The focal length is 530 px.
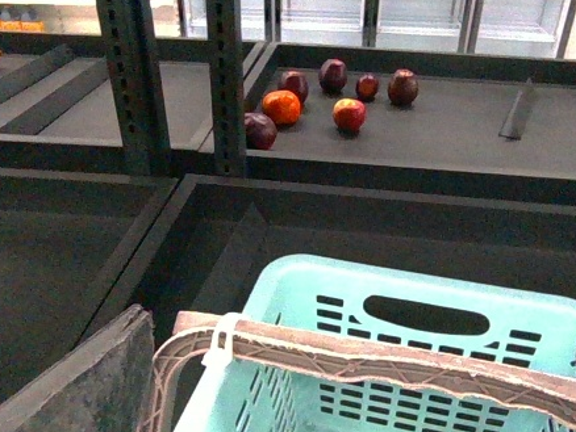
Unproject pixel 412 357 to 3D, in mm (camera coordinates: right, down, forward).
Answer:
(53, 61, 223)

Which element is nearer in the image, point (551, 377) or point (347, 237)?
point (551, 377)

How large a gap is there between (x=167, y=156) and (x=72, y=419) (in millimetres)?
864

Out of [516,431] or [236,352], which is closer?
[236,352]

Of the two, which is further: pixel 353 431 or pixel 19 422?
pixel 353 431

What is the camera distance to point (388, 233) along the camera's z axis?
2.699 feet

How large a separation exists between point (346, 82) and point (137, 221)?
0.803 meters

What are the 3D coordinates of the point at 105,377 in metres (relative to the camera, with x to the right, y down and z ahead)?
(-0.028, 0.025, 0.083)

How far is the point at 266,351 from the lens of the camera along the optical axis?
239mm

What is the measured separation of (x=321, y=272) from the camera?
1.503 ft

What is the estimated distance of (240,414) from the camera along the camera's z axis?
1.222ft

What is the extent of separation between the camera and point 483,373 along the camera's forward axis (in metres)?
0.215

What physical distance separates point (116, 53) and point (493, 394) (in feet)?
2.365

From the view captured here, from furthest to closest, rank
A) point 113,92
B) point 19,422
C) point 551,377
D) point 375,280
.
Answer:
1. point 113,92
2. point 375,280
3. point 551,377
4. point 19,422

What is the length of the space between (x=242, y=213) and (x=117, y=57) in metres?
0.297

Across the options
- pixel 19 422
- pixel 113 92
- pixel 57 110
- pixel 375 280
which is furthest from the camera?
pixel 57 110

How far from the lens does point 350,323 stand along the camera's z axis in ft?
1.570

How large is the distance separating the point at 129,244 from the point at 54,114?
2.324 ft

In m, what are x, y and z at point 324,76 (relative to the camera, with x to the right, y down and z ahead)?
(0.095, -0.364, 1.365)

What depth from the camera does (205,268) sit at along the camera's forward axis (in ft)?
2.479

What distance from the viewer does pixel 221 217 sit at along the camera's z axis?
2.820 feet

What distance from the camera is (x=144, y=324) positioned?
9.8cm

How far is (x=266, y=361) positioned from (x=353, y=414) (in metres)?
0.320
